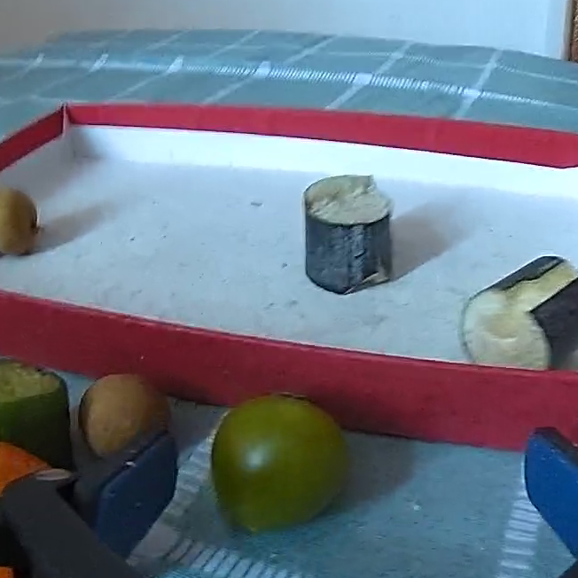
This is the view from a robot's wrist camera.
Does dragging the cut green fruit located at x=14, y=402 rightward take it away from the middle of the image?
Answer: no
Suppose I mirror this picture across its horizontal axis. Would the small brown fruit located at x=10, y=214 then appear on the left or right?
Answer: left
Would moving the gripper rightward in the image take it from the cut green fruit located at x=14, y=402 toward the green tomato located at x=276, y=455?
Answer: yes
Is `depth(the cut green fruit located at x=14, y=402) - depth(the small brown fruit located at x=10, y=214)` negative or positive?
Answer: negative
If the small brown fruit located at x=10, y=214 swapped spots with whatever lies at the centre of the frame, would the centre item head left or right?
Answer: left
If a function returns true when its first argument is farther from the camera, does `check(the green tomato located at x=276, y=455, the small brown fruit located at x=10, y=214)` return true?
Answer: no
